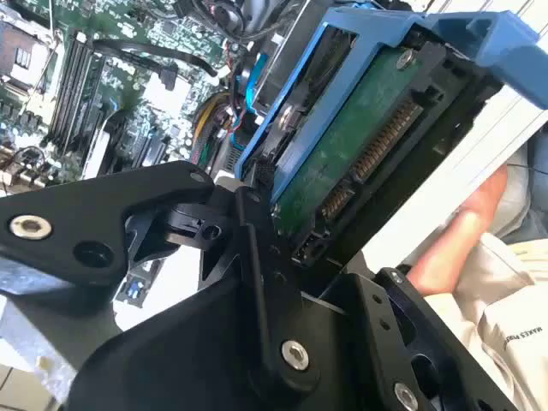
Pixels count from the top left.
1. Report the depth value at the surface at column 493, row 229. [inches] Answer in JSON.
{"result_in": 28.6}
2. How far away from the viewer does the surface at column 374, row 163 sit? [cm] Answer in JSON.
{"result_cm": 9.6}
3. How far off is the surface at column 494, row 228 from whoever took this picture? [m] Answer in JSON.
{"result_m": 0.725}
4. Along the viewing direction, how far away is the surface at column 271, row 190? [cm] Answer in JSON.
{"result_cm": 13.7}
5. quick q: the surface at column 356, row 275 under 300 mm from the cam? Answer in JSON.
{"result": true}
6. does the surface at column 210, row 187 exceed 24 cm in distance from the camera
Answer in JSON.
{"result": false}
